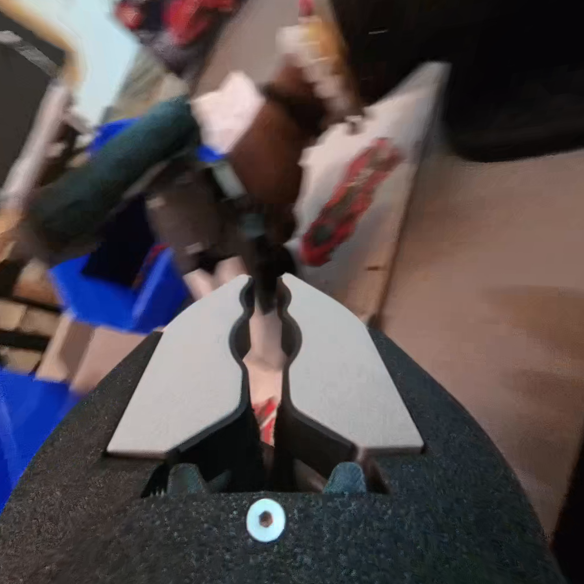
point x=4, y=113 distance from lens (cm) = 43.8
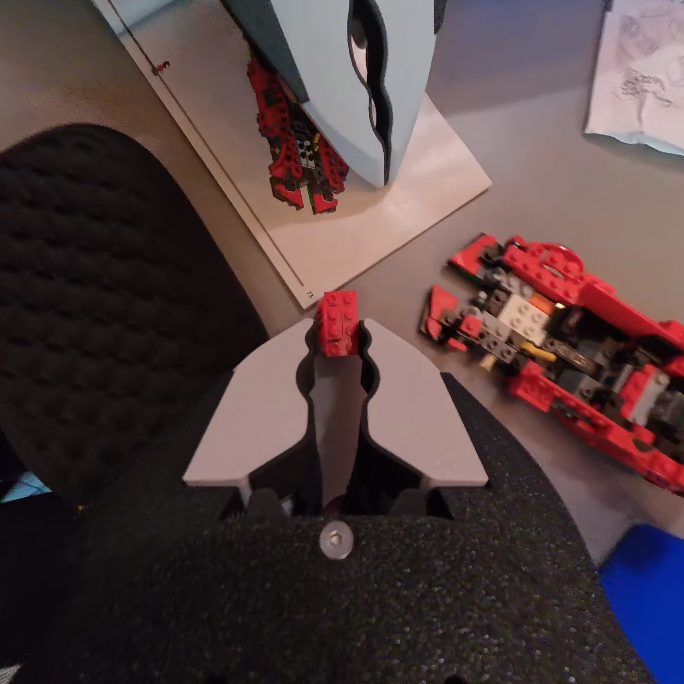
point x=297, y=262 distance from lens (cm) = 15.8
